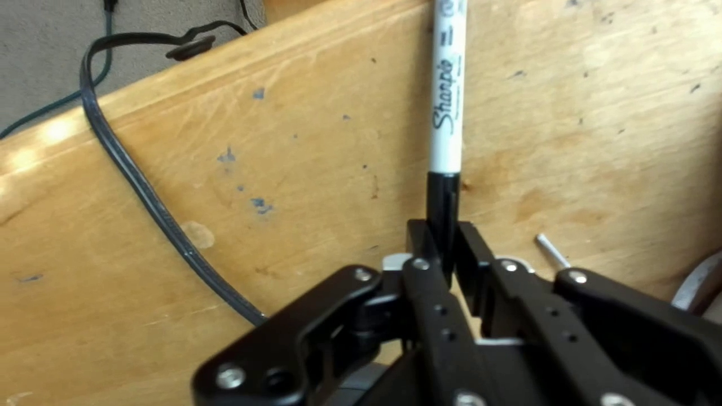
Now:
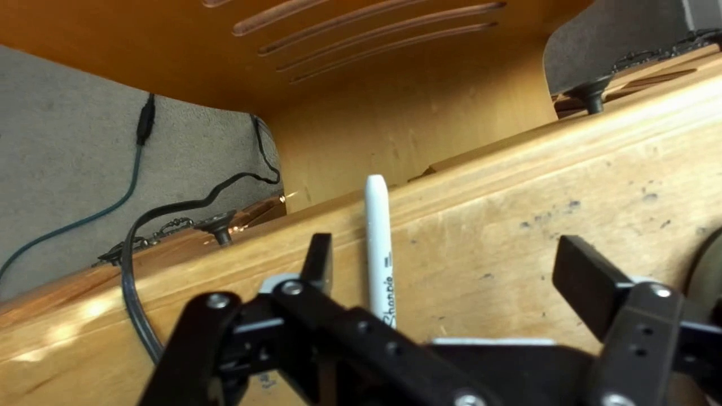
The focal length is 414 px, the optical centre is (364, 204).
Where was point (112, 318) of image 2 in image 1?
[77, 139]
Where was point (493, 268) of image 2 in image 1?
[527, 63]
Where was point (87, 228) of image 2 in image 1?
[67, 109]
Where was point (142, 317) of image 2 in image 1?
[111, 136]
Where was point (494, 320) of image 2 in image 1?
[521, 130]
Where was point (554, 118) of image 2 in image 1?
out of view
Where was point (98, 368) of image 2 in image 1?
[73, 197]
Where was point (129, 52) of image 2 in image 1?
out of view
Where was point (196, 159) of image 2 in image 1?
[174, 28]
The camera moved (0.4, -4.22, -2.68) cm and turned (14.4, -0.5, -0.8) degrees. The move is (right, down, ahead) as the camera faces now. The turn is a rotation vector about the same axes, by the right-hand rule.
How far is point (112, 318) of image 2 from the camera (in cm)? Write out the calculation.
Match in image 1: (77, 139)
Lens distortion: small
Without the rotation = (77, 139) rotated by (-14.4, 0.5, 0.8) degrees = (85, 240)
Disparity in y = 240 - 318 = -78 px
Pixels from centre = 240 - 204 = 36 px
Depth = (focal length * move down - pixels from centre * move ahead) / disparity = (414 * (-4.22) - 36 * (-2.68)) / (-78) = (-1747.08 - (-96.48)) / (-78) = -1650.6 / (-78) = 21.2 cm
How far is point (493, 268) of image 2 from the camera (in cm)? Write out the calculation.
Match in image 1: (527, 63)
Lens distortion: small
Without the rotation = (527, 63) rotated by (-14.4, 0.5, 0.8) degrees = (524, 174)
Disparity in y = 174 - 268 = -94 px
Pixels from centre = 174 - 204 = -30 px
Depth = (focal length * move down - pixels from centre * move ahead) / disparity = (414 * (-4.22) - (-30) * (-2.68)) / (-94) = (-1747.08 - 80.4) / (-94) = -1827.48 / (-94) = 19.4 cm
